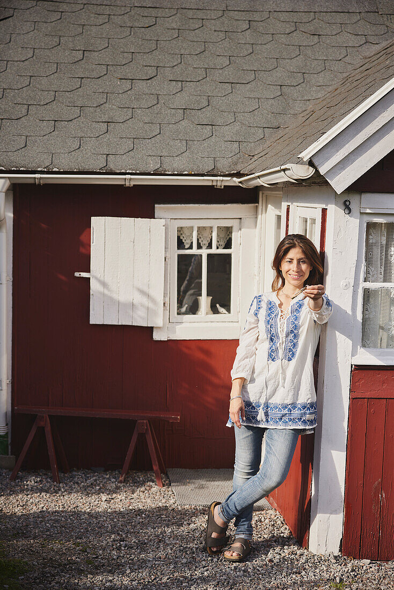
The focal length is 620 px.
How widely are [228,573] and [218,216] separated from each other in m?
3.21

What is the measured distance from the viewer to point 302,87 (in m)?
6.54

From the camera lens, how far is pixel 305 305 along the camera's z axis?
4.23m

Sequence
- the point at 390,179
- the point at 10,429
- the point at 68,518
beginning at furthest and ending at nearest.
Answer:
1. the point at 10,429
2. the point at 68,518
3. the point at 390,179

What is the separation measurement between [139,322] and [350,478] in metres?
2.48

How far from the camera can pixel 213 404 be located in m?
6.21

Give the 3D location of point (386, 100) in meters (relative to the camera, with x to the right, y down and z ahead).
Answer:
(1.22, -1.25, 4.00)

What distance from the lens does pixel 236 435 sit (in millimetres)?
4523

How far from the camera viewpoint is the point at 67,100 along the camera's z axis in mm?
6191

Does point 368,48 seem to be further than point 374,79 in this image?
Yes

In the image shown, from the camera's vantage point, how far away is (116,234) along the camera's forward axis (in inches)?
232

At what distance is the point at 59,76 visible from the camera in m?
6.34

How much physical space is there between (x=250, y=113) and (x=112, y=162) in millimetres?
1547

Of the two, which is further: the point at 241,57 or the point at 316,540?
the point at 241,57

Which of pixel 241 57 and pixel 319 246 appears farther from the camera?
pixel 241 57

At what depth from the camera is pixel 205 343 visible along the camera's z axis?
6.17 meters

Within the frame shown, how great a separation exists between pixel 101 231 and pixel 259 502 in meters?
2.89

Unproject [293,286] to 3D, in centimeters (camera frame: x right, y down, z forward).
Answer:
(68, -6, 434)

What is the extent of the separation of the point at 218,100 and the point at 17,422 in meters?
3.82

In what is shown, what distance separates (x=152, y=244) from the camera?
5.91 meters

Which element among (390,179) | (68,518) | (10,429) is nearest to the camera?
(390,179)

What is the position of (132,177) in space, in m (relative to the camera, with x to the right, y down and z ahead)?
(-0.58, -1.06, 5.60)

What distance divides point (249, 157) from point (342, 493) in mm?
3124
